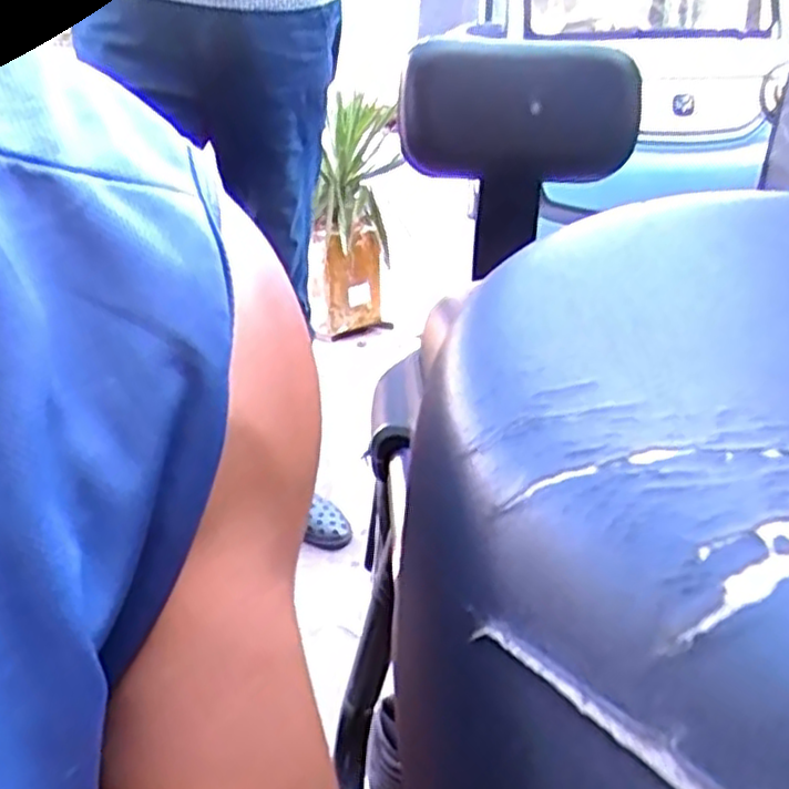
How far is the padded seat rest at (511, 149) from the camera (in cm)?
59.4
